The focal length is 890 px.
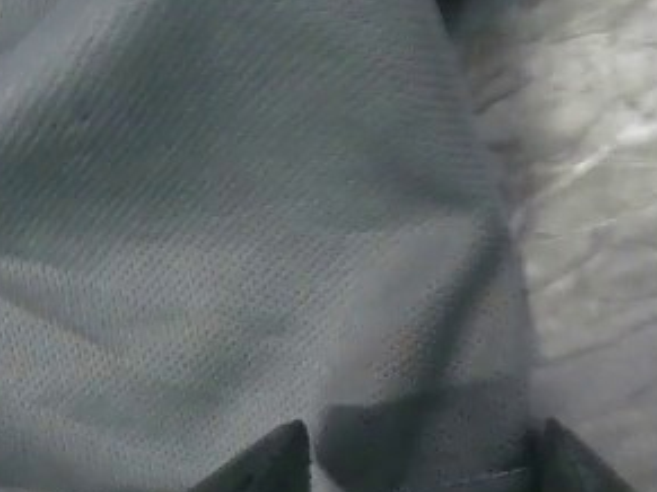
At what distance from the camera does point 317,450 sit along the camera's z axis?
0.148m

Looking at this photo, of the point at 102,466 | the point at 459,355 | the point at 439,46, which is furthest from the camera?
the point at 102,466

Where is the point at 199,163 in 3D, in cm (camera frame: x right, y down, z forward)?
(-1.8, -1.2, 13.6)

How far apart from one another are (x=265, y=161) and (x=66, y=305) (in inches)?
1.89

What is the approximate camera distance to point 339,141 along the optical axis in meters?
0.128

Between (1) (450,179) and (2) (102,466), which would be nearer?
(1) (450,179)

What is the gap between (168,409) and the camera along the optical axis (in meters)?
0.158

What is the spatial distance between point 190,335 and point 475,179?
5.6 cm

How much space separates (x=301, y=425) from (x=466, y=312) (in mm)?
34

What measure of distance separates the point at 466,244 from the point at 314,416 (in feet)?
0.130

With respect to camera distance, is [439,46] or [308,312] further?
[308,312]

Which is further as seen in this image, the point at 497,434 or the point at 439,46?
the point at 497,434

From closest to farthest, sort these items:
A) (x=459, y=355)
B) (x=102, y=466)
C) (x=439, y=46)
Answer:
(x=439, y=46)
(x=459, y=355)
(x=102, y=466)

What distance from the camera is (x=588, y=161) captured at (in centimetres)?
13.4

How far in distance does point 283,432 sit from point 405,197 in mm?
42

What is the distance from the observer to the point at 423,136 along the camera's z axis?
12.4cm

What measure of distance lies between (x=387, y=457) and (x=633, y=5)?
7.9 centimetres

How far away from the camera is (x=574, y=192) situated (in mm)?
136

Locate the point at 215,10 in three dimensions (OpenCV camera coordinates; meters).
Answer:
(-0.013, -0.029, 0.115)

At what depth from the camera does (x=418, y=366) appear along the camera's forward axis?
13.9 cm

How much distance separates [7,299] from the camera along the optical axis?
0.523 feet

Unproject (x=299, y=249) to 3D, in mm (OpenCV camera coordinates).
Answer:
(-4, 1, 142)

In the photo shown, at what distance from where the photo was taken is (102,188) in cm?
14.2
